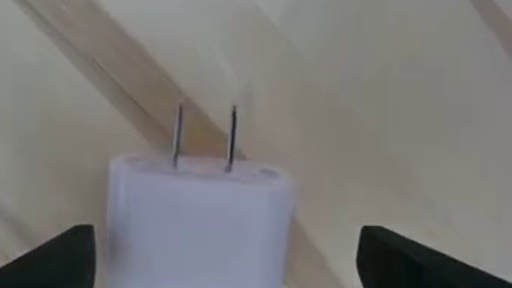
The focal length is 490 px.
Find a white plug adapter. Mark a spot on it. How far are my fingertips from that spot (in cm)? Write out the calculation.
Where the fingertips would meet: pixel (230, 249), depth ≈ 11.0 cm
White plug adapter: pixel (194, 255), depth ≈ 11.7 cm
Forward = object depth - fingertip depth = 11.7 - 11.0 = 0.7 cm
Right of the fingertips ≈ -0.8 cm
Down from the fingertips ≈ 0.3 cm
Straight-line distance = sqrt(forward^2 + right^2 + down^2) = sqrt(0.7^2 + (-0.8)^2 + 0.3^2) = 1.1 cm
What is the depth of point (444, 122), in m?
0.14
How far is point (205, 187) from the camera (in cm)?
11.5
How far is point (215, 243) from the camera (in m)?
0.12
